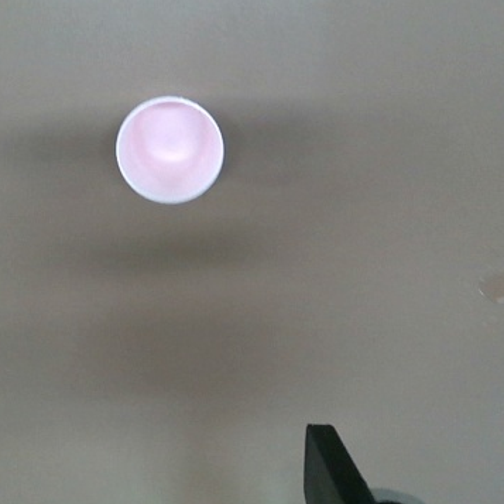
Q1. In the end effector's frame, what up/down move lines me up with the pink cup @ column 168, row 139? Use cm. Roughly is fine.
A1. 11 cm up

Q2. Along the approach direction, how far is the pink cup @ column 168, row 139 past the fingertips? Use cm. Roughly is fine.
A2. 28 cm

